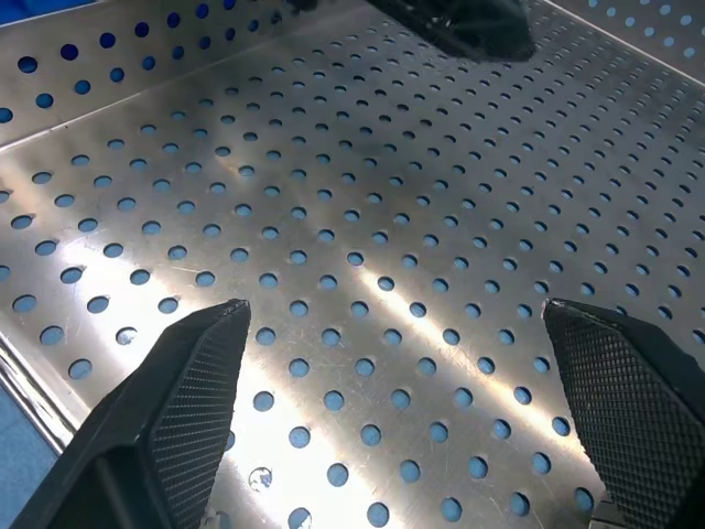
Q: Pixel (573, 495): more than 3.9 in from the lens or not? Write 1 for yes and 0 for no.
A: 1
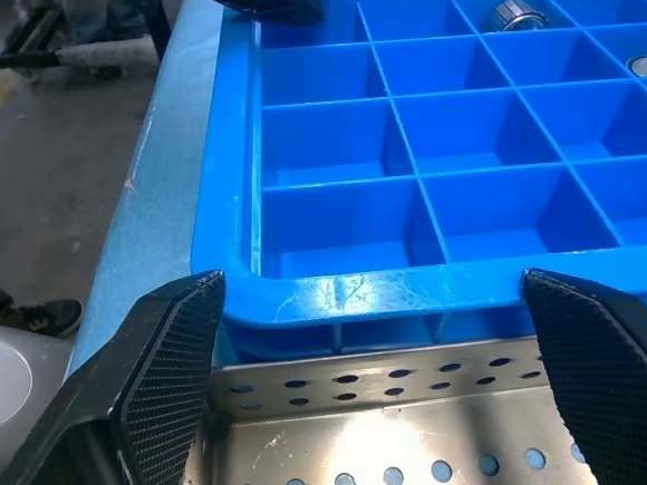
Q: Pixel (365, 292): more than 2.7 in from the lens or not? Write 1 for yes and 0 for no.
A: 1
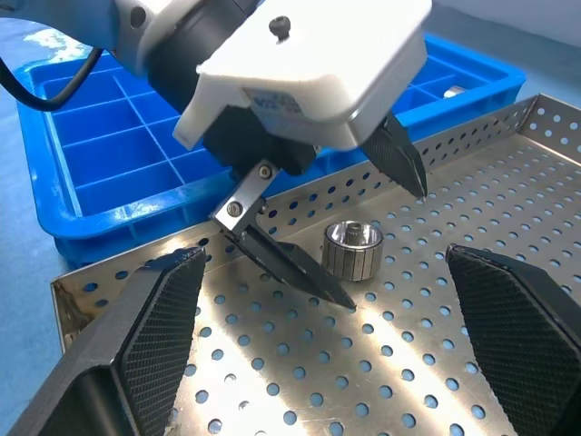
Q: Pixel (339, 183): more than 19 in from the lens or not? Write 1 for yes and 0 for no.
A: 0
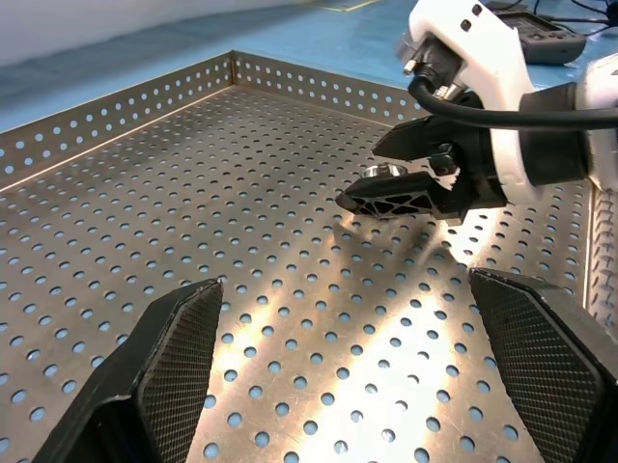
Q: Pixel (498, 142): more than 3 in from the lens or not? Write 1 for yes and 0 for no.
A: 1
